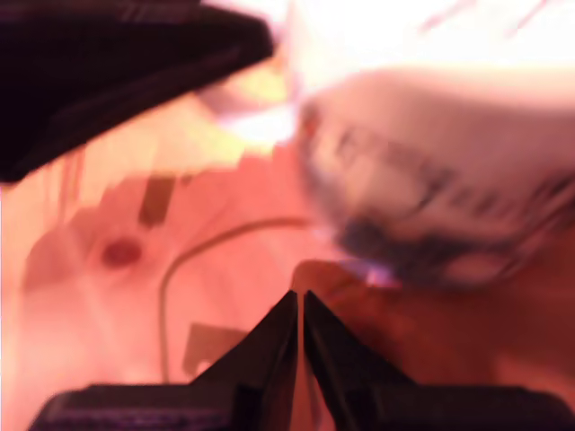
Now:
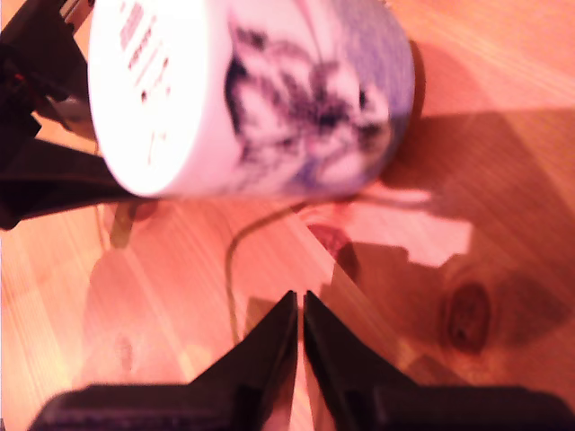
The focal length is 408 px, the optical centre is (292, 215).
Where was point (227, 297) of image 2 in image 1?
hidden
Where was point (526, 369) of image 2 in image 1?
out of view
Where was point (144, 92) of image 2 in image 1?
moved
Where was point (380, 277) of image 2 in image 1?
hidden
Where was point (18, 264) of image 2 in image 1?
out of view
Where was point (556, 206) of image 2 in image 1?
out of view
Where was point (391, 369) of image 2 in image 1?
on the gripper
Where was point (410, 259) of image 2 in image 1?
hidden
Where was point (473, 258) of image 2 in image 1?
hidden
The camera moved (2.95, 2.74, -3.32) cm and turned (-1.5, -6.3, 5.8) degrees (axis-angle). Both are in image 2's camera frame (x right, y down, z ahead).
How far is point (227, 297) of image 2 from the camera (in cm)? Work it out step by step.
Match in image 1: hidden, so can't triangulate
Depth by eye ≈ 20.0 cm
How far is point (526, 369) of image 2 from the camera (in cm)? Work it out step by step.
Match in image 1: out of view, so can't triangulate
Depth by eye ≈ 12.6 cm
